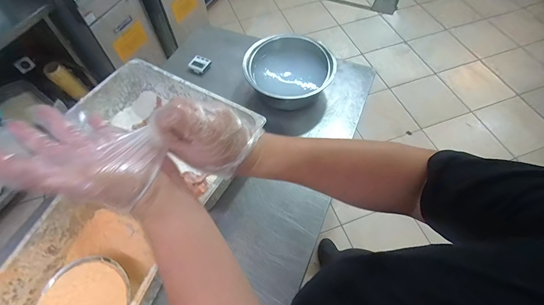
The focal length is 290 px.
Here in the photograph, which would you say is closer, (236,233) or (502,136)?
(236,233)

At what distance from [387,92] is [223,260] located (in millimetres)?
1948

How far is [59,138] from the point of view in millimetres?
324

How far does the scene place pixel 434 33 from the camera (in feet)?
7.683

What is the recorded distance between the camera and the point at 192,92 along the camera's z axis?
3.003 ft

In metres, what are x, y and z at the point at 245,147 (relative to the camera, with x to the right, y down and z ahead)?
(-0.032, -0.006, 0.355)

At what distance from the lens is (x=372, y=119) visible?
6.631ft

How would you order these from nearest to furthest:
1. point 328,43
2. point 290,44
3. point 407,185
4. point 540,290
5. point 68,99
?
point 540,290
point 407,185
point 290,44
point 68,99
point 328,43

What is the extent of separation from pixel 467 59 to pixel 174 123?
2.581 m

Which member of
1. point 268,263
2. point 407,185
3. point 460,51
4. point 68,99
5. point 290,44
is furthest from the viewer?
point 460,51

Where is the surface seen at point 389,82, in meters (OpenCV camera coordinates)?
(1.037, -0.619, 2.588)

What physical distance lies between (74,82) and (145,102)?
103.4cm

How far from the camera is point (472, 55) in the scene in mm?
2211

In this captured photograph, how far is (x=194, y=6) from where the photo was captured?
1.963 meters

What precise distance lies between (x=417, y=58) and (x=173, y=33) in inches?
73.93

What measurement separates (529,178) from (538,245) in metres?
0.078

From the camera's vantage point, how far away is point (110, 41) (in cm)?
162.2

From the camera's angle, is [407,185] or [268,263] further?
[268,263]

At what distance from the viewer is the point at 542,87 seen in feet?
6.913

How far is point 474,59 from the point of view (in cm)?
219.6

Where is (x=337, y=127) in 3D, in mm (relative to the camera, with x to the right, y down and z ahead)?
(226, -86, 1013)

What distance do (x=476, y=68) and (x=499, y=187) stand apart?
2.399 m

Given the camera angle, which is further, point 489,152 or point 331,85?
point 489,152
